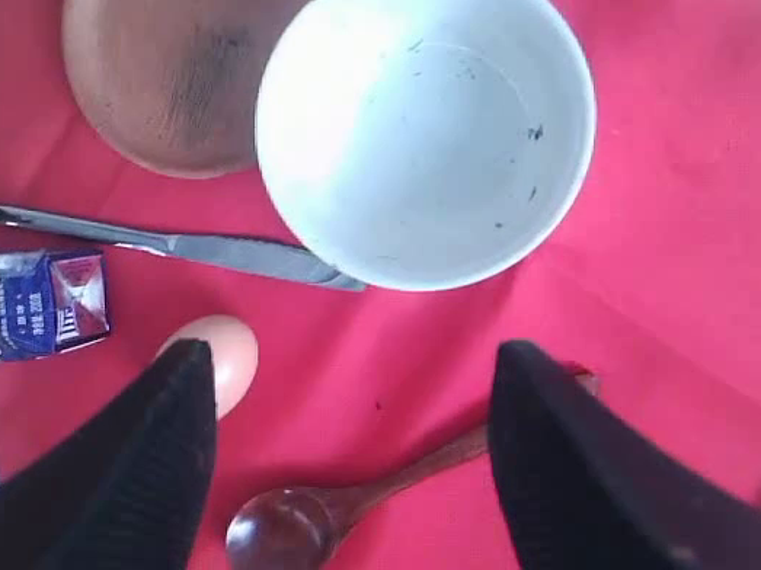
Input: Robot, how far are your fingertips from the egg?
Output: 20.3 centimetres
Input: Which direction and how far sideways to align the fingertips with the white ceramic bowl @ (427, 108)?
Output: right: 3.4 centimetres
Input: How far sideways must you move the gripper to be aligned with the cloth @ (675, 282)?
Output: right: 12.9 centimetres
Input: How far forward of the tool tip is the white ceramic bowl, along the tool axis?
Output: 20.7 centimetres
Input: How far is the cloth @ (675, 282) in front of your fingers, counting only the direction they point?
Output: 15.3 centimetres
